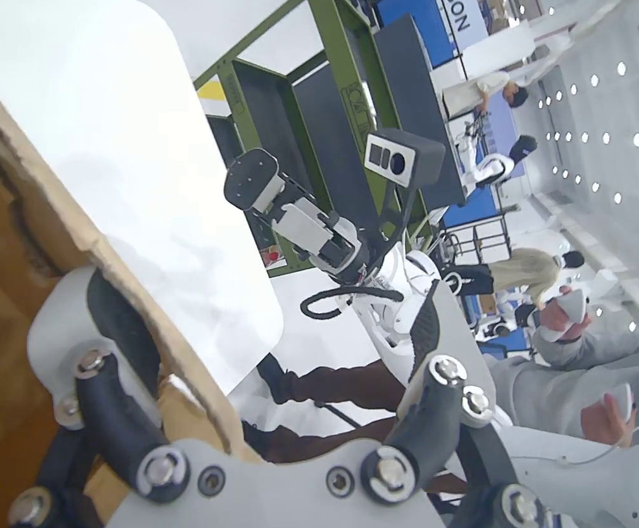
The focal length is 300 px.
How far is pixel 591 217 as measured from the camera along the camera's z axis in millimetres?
4731

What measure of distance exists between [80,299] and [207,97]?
1.63m

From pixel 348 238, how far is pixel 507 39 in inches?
152.01

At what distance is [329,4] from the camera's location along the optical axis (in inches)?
27.37

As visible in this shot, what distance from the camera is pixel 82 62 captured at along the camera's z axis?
1.069 ft

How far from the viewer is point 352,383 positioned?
104.1 centimetres

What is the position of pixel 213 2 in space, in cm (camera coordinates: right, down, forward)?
(-57.9, -145.6, 156.7)

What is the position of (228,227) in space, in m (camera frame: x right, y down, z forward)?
(-0.154, -0.062, 0.502)

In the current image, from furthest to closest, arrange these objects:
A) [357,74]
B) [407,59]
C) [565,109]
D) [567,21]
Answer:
1. [565,109]
2. [567,21]
3. [407,59]
4. [357,74]

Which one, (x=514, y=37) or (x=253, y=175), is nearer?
(x=253, y=175)

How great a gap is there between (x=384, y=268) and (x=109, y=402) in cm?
29.3

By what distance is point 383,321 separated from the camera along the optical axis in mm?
373

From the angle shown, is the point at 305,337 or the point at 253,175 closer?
the point at 253,175

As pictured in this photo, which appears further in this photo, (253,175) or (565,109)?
(565,109)

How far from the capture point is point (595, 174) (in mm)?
4604

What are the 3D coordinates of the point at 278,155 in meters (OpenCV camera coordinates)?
(-0.140, -0.369, 1.021)

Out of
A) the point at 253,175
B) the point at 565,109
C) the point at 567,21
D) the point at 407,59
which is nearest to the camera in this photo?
the point at 253,175

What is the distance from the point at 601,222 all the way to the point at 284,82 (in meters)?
5.42

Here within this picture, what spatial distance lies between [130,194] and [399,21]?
1.27m

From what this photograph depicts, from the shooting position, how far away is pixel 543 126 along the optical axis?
4.83 m

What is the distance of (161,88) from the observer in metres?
0.43

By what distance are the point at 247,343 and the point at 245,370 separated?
0.04 m

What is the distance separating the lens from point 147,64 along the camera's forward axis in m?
0.41
